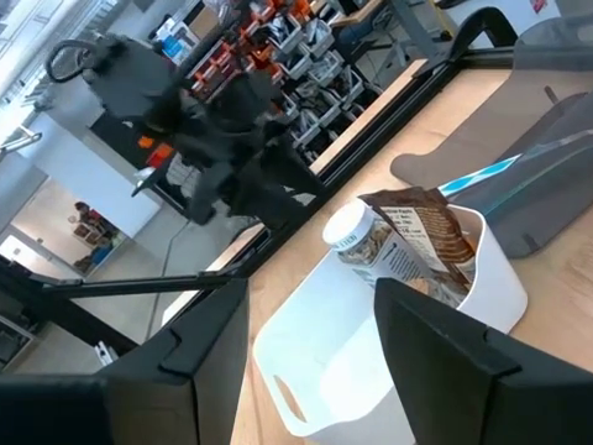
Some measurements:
- Which way does the brown pouch travel if it's shoved outward, away from the photo's middle, left or right? Answer in JSON.
- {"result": "right"}
- Suppose the image is mirrored across its vertical midline. Is the brown pouch then left or right of centre? Answer in JSON.
- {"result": "left"}
